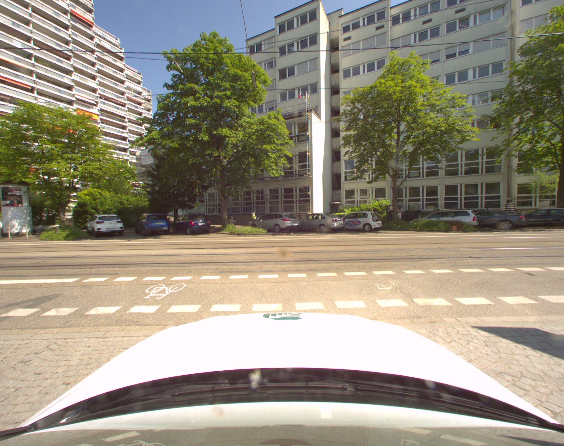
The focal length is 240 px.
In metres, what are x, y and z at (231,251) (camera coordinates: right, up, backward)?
(-1.95, -1.09, -9.21)

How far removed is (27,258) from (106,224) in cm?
849

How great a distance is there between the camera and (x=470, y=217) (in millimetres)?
17116

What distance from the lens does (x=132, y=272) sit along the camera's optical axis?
655 centimetres

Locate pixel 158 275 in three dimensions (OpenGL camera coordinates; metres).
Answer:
(-3.15, -1.32, -6.10)

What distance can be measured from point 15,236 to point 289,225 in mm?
20780

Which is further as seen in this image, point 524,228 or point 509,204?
point 509,204

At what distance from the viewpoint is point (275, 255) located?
8.28 metres

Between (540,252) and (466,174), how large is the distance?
82.1 ft

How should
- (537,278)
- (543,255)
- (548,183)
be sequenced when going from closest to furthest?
(537,278)
(543,255)
(548,183)

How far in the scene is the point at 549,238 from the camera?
37.3ft

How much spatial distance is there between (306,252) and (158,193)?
18.5 m

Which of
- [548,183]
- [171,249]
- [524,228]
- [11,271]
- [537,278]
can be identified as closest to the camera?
[537,278]

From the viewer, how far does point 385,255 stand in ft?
25.9

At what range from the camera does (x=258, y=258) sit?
25.2 feet

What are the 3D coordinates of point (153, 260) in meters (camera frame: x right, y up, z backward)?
(-4.22, -1.22, -7.83)

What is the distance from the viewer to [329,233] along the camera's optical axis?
16.8m

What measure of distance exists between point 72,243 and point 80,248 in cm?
341

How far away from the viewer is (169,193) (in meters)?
21.7

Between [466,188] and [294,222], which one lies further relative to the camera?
[466,188]

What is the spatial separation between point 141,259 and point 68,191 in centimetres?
1684

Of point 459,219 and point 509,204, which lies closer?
point 459,219

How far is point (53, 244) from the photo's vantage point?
13.4 metres
